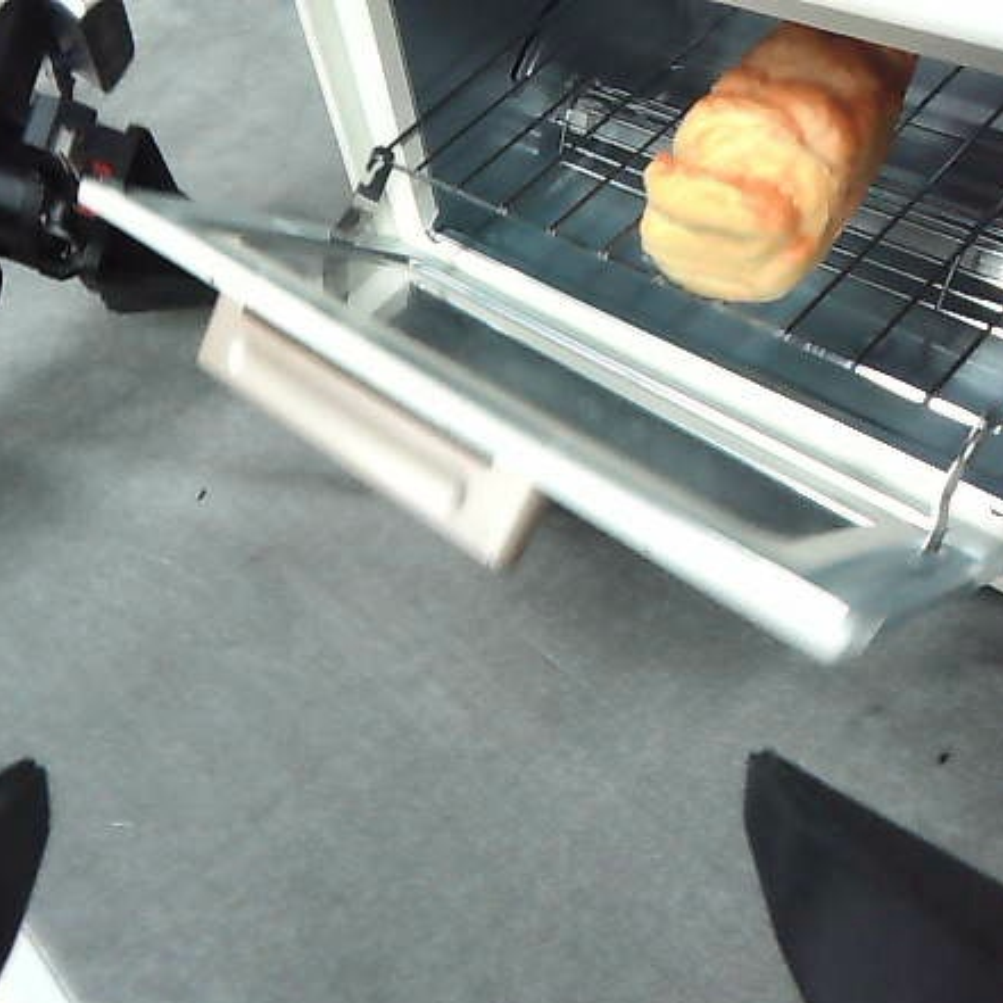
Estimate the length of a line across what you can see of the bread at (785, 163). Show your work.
Physical size ≈ 5.9 cm
Edge pixels: (694, 103), (854, 210)
Size in the image = √((854 − 694)² + (210 − 103)²) = 192 px
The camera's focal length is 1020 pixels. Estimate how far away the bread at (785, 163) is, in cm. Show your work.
Depth = focal length × physical size / size in the image = 1020 × 5.9 / 192 = 31.3 cm
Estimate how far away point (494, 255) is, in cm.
44.5
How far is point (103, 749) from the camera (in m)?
0.401
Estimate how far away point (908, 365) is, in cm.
40.3
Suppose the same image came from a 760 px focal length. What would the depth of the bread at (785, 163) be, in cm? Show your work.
Depth = focal length × physical size / size in the image = 760 × 5.9 / 192 = 23.4 cm
